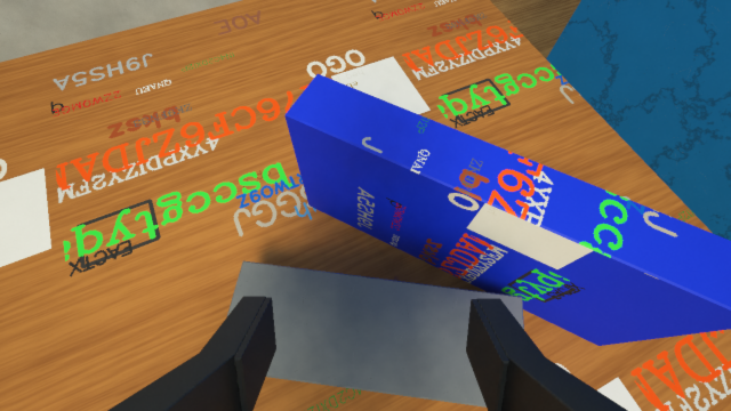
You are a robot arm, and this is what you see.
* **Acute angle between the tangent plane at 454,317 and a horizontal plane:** 0 degrees
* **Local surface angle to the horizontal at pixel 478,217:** 90 degrees
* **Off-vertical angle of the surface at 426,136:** 90 degrees
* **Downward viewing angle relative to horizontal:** 64 degrees
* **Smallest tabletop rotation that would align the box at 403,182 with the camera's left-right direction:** 27 degrees
